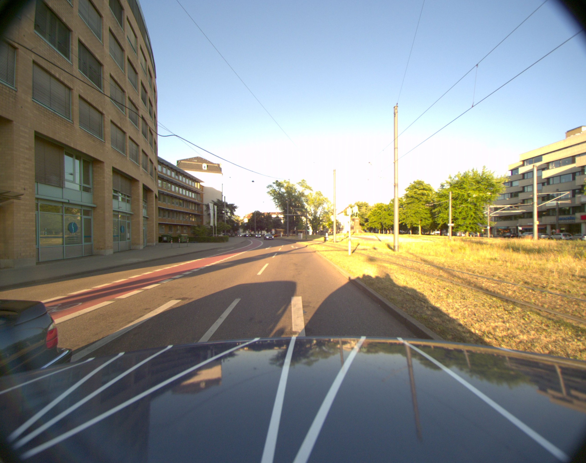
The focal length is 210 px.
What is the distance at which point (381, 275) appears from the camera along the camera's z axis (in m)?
7.51

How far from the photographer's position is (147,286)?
7043mm

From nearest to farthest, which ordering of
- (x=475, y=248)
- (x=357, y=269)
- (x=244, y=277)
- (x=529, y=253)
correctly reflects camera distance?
(x=244, y=277), (x=357, y=269), (x=529, y=253), (x=475, y=248)

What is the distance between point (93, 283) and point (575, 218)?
76.6 meters

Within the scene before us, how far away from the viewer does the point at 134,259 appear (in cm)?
1402

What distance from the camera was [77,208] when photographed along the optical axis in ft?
44.3

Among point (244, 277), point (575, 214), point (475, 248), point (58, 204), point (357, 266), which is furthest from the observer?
point (575, 214)

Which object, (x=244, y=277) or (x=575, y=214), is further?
(x=575, y=214)

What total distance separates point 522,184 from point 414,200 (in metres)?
35.3

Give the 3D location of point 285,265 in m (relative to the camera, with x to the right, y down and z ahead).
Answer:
(-0.44, 1.65, 10.76)

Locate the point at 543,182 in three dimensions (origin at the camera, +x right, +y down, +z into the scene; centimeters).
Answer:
(6955, -1438, 5732)

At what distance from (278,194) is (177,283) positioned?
6735 cm

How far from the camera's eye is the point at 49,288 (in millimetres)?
7247

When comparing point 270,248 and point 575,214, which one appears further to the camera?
point 575,214

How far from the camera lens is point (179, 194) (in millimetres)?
47816

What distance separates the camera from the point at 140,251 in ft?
62.3

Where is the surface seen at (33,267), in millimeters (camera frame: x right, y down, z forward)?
(-12909, 1642, 10183)

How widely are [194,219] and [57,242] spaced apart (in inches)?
1773

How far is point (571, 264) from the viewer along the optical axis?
985 centimetres

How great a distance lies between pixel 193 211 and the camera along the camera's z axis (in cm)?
5425

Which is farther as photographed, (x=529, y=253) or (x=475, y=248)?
(x=475, y=248)

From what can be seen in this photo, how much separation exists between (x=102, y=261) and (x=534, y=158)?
330ft

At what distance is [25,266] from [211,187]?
56538 mm
